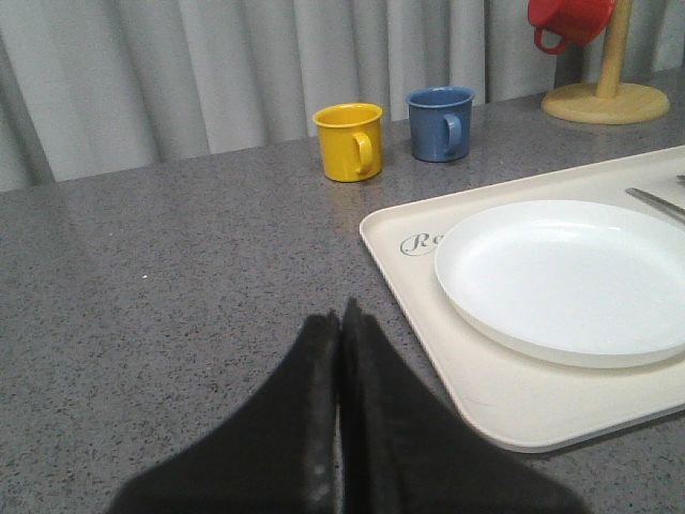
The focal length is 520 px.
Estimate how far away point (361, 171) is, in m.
0.58
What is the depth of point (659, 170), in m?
0.53
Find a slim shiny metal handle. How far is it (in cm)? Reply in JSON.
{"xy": [659, 203], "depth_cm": 47.0}
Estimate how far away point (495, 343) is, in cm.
33.9
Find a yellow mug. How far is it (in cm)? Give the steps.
Position in the image: (350, 144)
Opposite edges: (320, 142), (381, 142)
Span in pixels = 381 - 320 = 61 px
Real span ≈ 6.8 cm
Depth = focal length · real span / span in pixels = 520 · 6.8 / 61 = 58.0 cm
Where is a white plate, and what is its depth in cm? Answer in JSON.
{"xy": [572, 283], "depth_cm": 38.2}
